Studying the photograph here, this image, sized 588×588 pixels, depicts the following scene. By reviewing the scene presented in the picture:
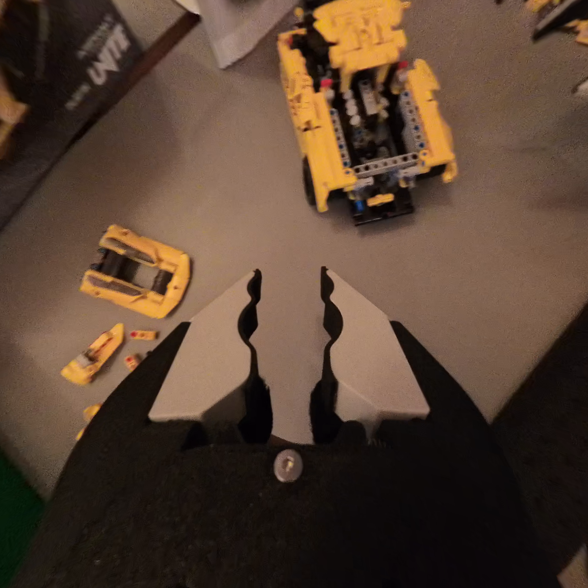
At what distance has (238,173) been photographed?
0.258m

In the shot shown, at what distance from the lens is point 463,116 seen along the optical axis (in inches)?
10.00

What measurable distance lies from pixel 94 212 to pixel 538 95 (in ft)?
1.561

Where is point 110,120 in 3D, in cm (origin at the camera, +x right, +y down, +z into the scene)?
(-20.0, -18.9, 26.8)

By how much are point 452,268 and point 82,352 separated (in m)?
0.365

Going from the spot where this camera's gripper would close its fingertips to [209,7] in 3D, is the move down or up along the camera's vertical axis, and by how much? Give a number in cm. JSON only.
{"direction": "up", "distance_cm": 24.1}

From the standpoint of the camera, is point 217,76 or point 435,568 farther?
point 217,76

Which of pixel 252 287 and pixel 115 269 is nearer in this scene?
pixel 252 287

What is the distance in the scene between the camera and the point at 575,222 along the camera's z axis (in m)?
0.241

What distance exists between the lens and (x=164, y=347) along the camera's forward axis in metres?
0.082

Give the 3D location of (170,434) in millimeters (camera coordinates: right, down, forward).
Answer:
(-29, 33, 59)

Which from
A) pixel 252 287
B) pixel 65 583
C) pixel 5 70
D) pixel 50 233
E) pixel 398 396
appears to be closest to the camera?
pixel 65 583

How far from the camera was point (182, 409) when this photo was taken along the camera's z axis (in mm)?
64

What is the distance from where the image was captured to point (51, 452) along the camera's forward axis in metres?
0.241

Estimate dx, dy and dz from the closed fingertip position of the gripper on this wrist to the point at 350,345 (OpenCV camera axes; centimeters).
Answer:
(1.9, 3.2, -6.9)

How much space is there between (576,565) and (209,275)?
43.6cm

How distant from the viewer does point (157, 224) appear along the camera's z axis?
25.7 cm

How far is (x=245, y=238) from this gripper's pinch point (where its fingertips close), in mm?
119

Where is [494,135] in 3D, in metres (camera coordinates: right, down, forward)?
(0.204, -0.162, 0.251)

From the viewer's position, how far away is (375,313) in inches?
3.87

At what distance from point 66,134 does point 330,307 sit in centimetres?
34.0

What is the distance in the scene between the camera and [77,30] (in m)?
0.218

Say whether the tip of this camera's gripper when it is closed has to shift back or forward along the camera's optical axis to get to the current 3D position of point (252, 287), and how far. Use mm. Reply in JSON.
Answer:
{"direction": "back", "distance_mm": 36}

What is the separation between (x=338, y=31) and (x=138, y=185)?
0.229 metres

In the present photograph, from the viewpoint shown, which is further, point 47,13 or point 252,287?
point 47,13

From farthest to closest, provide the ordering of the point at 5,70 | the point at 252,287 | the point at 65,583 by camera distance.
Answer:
1. the point at 5,70
2. the point at 252,287
3. the point at 65,583

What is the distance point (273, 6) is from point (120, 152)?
219 mm
